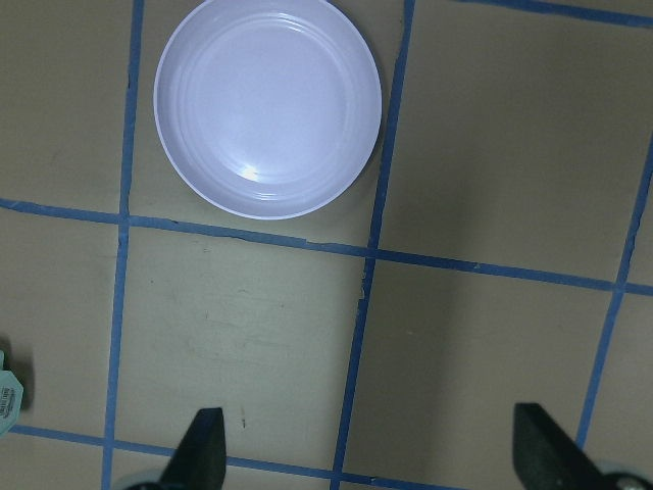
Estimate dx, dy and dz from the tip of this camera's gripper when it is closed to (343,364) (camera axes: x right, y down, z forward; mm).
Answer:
(2, 62, 321)

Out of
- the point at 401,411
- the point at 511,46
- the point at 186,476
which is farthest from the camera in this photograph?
the point at 401,411

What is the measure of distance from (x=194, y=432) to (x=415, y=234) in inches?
13.91

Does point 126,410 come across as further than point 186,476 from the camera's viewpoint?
Yes

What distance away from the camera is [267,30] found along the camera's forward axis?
1.390ft

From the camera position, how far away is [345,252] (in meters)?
0.462

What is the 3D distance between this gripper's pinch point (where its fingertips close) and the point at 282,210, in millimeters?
298

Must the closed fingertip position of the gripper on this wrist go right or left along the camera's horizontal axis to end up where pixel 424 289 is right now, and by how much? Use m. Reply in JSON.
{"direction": "right", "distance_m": 0.082}

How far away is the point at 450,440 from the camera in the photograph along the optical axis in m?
0.491

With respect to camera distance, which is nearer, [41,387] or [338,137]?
[338,137]

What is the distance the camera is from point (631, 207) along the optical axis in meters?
0.448

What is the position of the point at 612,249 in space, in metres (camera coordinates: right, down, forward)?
(0.273, 0.003, 0.454)

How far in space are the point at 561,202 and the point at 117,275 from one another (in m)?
0.438

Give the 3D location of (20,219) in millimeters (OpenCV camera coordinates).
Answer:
(-305, -27, 467)

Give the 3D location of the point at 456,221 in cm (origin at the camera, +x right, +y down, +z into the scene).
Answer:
(12.2, -2.5, 45.4)

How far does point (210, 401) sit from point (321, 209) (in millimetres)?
231

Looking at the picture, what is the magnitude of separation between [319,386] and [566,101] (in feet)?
1.188

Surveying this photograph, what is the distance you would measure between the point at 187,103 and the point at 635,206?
431 mm

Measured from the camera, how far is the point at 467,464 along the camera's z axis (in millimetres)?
495

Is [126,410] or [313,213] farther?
[126,410]

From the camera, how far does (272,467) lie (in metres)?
0.501

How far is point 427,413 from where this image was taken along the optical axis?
0.487m

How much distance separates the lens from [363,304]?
0.470 m

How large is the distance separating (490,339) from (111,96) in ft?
1.426

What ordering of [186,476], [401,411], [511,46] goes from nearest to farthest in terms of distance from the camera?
[186,476], [511,46], [401,411]

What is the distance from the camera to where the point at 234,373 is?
0.486 metres

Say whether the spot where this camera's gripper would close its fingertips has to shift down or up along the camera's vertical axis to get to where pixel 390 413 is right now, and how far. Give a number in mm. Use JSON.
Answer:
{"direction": "down", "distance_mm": 115}
